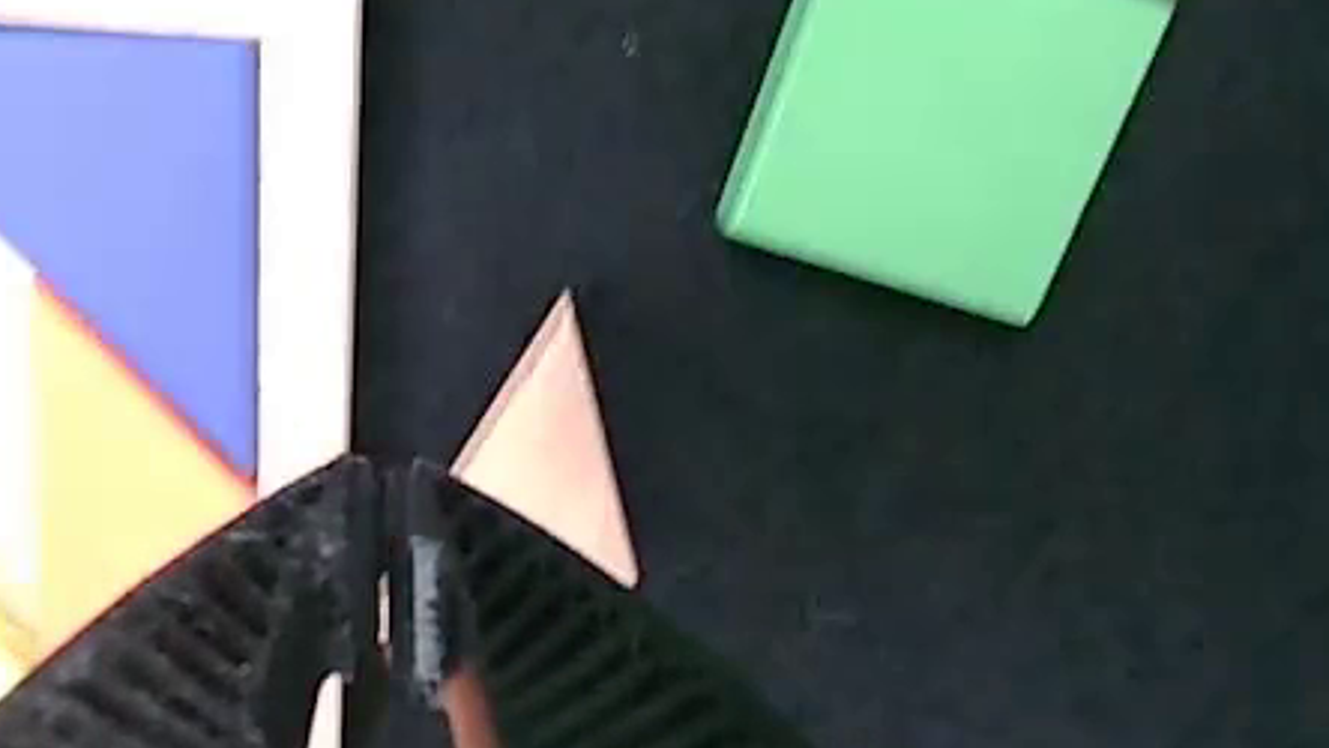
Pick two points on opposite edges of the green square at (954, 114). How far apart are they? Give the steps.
Real size ~ 3.6 cm
Edges: (777, 51), (1101, 166)
Apparent size = sqrt((1101 - 777)**2 + (166 - 51)**2) = 344 px
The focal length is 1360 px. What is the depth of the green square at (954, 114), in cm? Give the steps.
Depth = focal length * real size / apparent size = 1360 * 3.6 / 344 = 14.2 cm
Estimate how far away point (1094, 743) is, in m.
0.178
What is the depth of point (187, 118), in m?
0.144
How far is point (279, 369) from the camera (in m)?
0.153
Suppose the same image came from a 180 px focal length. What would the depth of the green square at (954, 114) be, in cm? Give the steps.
Depth = focal length * real size / apparent size = 180 * 3.6 / 344 = 1.9 cm
